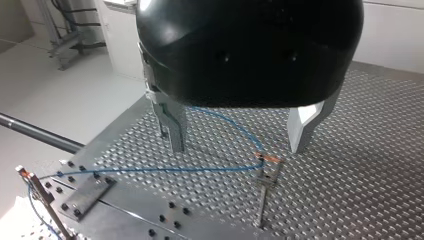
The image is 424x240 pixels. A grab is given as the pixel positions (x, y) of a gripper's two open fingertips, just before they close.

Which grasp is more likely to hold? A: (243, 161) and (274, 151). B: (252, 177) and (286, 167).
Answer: B

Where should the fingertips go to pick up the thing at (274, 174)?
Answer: [[252, 167], [287, 176]]

